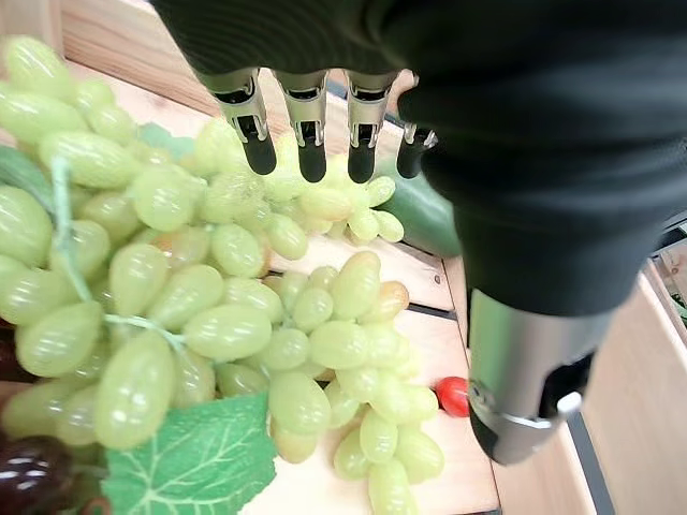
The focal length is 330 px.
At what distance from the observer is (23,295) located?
0.11m

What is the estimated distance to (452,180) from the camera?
6.2 cm

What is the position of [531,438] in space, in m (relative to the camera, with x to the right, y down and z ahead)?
(0.046, 0.041, 0.085)

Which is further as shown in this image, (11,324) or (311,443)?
(311,443)

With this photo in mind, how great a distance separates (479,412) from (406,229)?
0.22 meters

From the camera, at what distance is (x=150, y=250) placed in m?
0.13

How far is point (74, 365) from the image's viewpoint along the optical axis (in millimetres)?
115

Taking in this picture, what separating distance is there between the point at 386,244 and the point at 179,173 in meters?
0.18

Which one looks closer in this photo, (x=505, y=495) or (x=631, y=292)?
(x=631, y=292)

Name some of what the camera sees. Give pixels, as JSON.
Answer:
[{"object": "grape leaf", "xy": [188, 462]}, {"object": "green grapes", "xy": [216, 323]}]

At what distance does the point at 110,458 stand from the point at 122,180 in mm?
104

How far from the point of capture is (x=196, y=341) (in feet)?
0.41

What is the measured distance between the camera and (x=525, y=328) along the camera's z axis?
0.07m

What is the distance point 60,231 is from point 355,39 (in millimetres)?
121

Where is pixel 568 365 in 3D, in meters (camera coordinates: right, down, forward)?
(0.046, 0.019, 0.072)

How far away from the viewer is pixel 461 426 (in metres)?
0.25

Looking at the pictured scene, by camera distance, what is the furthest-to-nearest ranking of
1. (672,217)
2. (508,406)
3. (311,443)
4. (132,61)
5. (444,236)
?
(444,236)
(132,61)
(311,443)
(508,406)
(672,217)

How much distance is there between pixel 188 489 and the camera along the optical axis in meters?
0.11
